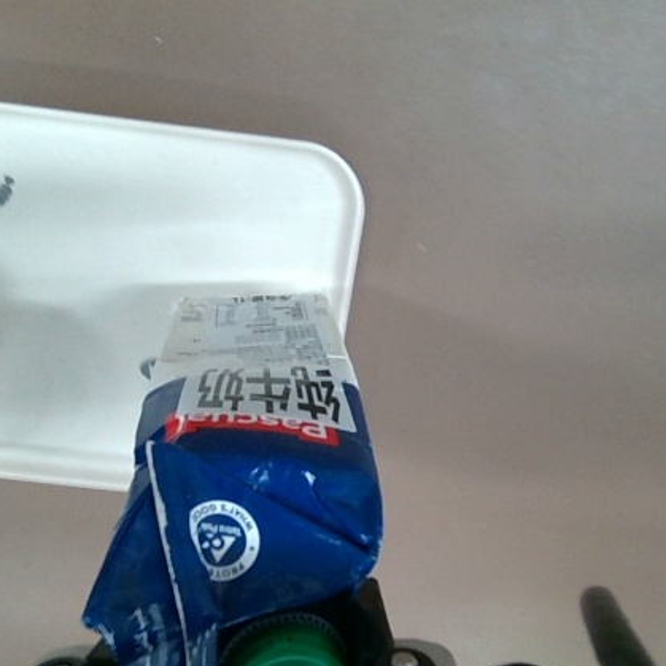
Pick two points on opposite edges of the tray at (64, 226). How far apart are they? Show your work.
Actual span: about 22.4 cm
Edge pixels: (32, 481), (80, 115)
Span in the image = sqrt((80 - 32)^2 + (481 - 115)^2) = 369 px
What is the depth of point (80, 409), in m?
0.378
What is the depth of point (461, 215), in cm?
34.0
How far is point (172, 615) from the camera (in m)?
0.132
